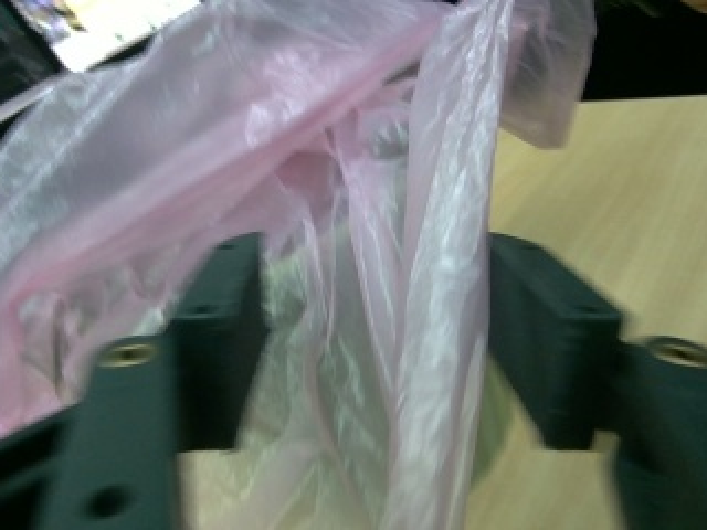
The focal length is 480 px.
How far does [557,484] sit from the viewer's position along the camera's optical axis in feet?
0.834

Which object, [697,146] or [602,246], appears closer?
[602,246]

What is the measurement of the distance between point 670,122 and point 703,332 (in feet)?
0.822

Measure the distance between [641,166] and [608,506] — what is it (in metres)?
0.299

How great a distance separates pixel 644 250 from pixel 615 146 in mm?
148

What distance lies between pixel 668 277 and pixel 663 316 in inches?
1.39

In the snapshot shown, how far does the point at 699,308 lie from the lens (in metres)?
0.300

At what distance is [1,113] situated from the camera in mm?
1513

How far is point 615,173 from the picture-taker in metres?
0.426

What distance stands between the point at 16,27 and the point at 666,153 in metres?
1.887

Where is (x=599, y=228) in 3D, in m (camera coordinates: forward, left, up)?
(0.382, -0.193, 0.029)

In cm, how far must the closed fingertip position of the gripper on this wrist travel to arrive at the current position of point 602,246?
31.3

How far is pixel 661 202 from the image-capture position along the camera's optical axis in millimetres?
378

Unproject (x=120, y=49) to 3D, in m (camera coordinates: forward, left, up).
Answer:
(1.734, 0.864, 0.799)

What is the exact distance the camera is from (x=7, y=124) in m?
1.518

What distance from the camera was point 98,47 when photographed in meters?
1.690

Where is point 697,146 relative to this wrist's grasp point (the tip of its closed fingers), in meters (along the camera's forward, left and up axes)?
(0.297, -0.283, 0.107)

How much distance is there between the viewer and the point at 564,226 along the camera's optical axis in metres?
0.400

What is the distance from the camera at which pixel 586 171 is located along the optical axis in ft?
1.456

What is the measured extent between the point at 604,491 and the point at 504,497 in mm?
48

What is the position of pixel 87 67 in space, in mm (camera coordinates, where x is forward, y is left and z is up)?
(1677, 957, 711)
